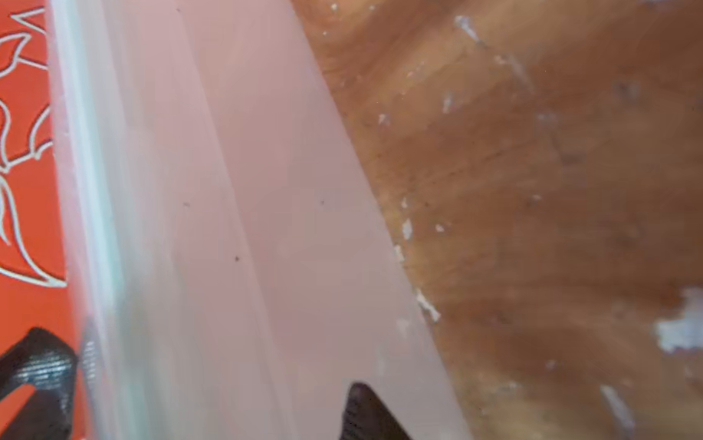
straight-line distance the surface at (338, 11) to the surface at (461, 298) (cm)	7
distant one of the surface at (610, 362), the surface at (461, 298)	surface at (461, 298)
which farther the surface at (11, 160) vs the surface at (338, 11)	surface at (11, 160)
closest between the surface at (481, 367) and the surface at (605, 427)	surface at (605, 427)
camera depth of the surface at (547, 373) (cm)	11
